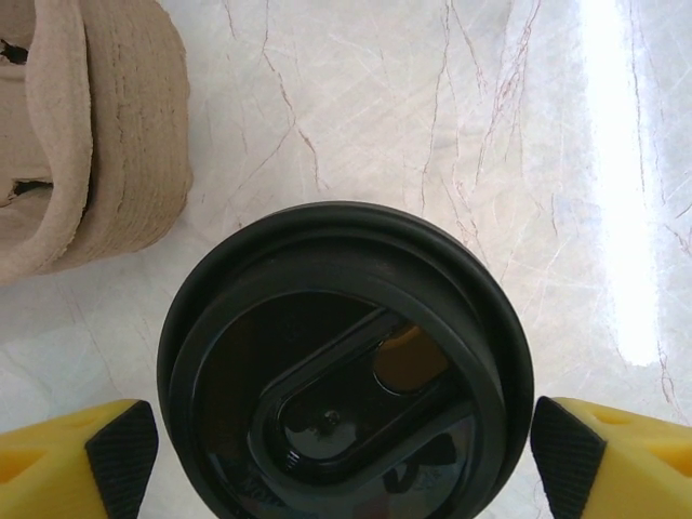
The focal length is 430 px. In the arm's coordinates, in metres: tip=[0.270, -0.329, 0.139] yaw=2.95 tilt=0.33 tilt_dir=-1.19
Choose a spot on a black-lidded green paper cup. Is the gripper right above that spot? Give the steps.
Black-lidded green paper cup: at (344, 368)
Going straight down, the gripper lands at: (343, 421)
Gap right in the image ≈ 0.001 m
Gap up in the image ≈ 0.014 m
Image right, in the arm's axes = (cos(yaw), sin(yaw)) = (cos(2.95), sin(2.95)) = (-0.982, 0.190)
Image up, in the arm's axes = (-sin(yaw), cos(yaw)) = (-0.190, -0.982)
Move = gap right × image right + gap up × image up = 0.001 × (-0.982, 0.190) + 0.014 × (-0.190, -0.982) = (-0.004, -0.014) m
Goal = tip + move = (0.270, -0.329) + (-0.004, -0.014) = (0.266, -0.343) m
Distance to move = √((-0.004)² + (-0.014)²) = 0.015 m
Lined up (within 0.02 m)? 0.015 < 0.02, so yes
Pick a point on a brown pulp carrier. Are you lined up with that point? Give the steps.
Brown pulp carrier: at (97, 141)
Going straight down, the gripper lands at: (343, 421)
Gap right in the image ≈ -0.072 m
Gap up in the image ≈ 0.063 m
Image right, in the arm's axes = (cos(yaw), sin(yaw)) = (cos(2.95), sin(2.95)) = (-0.982, 0.190)
Image up, in the arm's axes = (-sin(yaw), cos(yaw)) = (-0.190, -0.982)
Move = gap right × image right + gap up × image up = -0.072 × (-0.982, 0.190) + 0.063 × (-0.190, -0.982) = (0.059, -0.076) m
Goal = tip + move = (0.270, -0.329) + (0.059, -0.076) = (0.329, -0.405) m
Distance to move = √(0.059² + (-0.076)²) = 0.096 m
Lined up (within 0.02 m)? 0.096 ≥ 0.02, so no
